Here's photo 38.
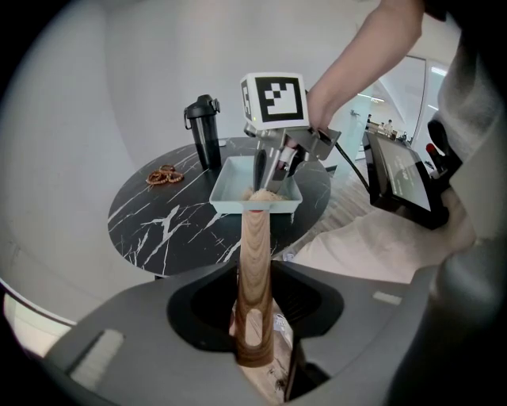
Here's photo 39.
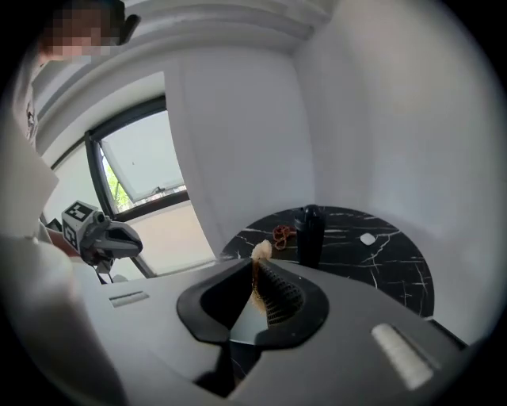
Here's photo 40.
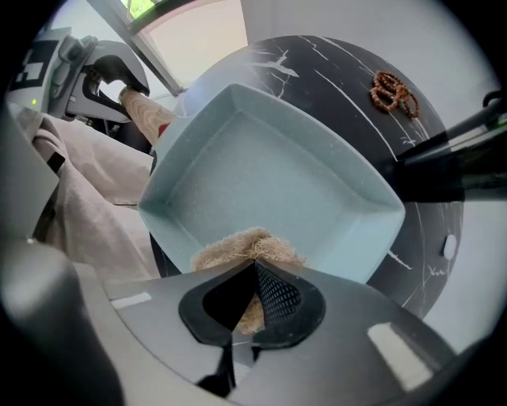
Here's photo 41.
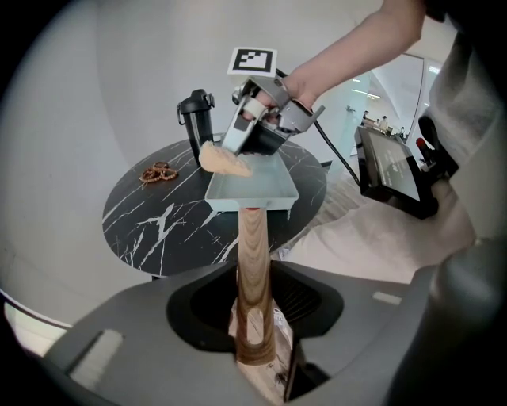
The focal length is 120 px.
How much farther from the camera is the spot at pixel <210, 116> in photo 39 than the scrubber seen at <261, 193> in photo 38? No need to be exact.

50 centimetres

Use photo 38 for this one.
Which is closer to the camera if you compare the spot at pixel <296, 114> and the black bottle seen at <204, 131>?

The spot at pixel <296, 114>

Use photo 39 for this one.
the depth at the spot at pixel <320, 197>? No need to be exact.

Approx. 103 centimetres

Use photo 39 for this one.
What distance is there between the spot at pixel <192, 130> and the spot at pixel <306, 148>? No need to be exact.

Approx. 92 centimetres

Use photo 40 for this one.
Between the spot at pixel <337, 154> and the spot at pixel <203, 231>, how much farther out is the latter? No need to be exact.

Approx. 3 centimetres

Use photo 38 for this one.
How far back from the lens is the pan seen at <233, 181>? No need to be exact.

Approx. 30 centimetres

